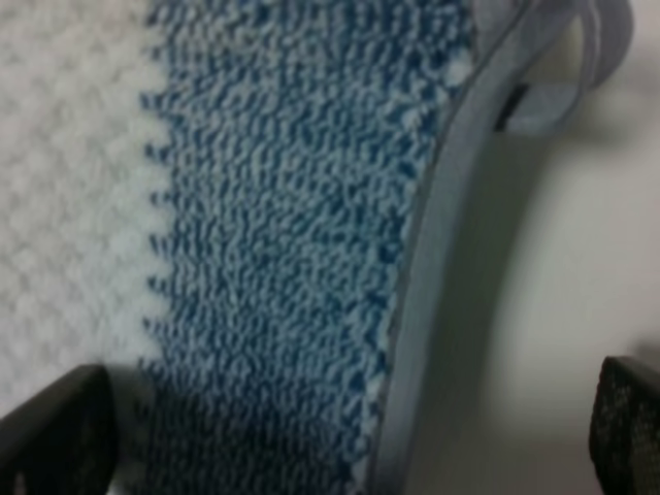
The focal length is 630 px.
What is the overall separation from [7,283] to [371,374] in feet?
0.225

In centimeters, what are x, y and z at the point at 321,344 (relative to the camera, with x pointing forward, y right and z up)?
(11.0, -0.2, -1.7)

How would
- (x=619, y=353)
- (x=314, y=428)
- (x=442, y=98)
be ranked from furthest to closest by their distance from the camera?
(x=619, y=353) > (x=314, y=428) > (x=442, y=98)

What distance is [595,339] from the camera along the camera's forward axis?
0.144 meters

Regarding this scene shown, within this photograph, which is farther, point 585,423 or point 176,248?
point 585,423

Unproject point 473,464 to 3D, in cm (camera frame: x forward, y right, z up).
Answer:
(15.3, 3.4, -5.2)

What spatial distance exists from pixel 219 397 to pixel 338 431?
0.075 feet

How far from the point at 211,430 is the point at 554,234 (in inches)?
3.27

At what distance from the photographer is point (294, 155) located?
4.00 inches

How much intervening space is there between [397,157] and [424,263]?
0.019 meters

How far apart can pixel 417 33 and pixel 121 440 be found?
0.089m

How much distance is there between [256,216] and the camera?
106mm

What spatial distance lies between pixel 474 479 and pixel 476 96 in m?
0.101

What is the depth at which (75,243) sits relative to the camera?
0.372ft

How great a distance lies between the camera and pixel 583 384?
0.147 m

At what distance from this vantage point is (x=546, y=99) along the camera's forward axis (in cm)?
9.3

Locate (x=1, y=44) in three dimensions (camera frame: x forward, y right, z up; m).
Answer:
(0.105, -0.055, 0.034)

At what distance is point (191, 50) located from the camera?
0.098 metres

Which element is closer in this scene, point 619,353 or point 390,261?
point 390,261

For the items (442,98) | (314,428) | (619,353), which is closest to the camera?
(442,98)

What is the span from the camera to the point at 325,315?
0.108 meters

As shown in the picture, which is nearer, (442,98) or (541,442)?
(442,98)

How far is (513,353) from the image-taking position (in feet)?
0.480
